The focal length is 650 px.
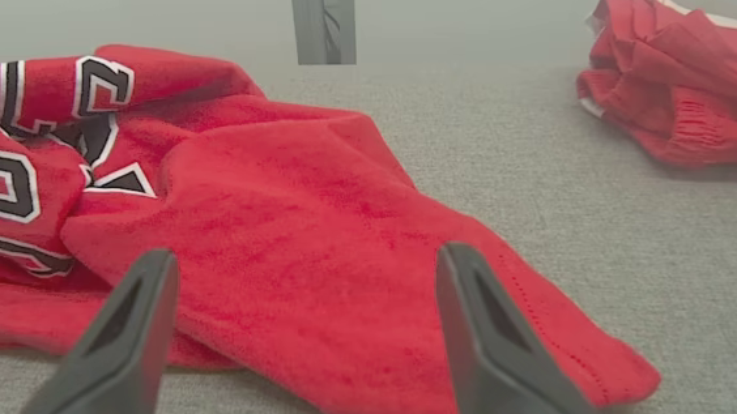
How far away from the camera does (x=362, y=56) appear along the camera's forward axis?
2.474 ft

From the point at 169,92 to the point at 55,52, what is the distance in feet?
1.993

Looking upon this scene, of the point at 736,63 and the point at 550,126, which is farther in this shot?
the point at 550,126

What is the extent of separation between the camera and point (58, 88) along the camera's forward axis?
22.4cm

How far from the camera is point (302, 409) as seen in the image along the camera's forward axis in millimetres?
198

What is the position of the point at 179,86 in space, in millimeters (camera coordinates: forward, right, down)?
(247, -74, -47)

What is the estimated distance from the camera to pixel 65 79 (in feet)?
0.735

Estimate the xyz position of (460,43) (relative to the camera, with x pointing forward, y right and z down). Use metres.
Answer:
(0.738, 0.100, -0.183)

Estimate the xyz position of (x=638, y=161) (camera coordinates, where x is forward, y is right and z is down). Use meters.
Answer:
(0.317, 0.125, -0.021)

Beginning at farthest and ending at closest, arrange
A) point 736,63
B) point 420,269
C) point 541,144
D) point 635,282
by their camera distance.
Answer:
point 541,144
point 736,63
point 635,282
point 420,269

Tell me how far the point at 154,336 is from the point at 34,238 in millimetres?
151

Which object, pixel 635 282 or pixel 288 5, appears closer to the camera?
pixel 635 282

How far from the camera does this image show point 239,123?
0.249 meters

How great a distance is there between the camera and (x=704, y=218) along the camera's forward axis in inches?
10.92

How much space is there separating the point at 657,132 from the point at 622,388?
17.2 cm

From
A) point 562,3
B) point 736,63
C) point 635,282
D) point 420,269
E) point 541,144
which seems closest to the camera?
point 420,269

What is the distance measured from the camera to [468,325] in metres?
0.086

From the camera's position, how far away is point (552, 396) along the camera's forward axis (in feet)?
0.251

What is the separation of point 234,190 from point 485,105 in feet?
0.679

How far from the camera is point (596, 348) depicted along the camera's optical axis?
0.199 meters

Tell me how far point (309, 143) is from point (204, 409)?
0.318 ft

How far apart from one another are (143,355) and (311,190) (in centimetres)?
14.5

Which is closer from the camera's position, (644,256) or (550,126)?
(644,256)
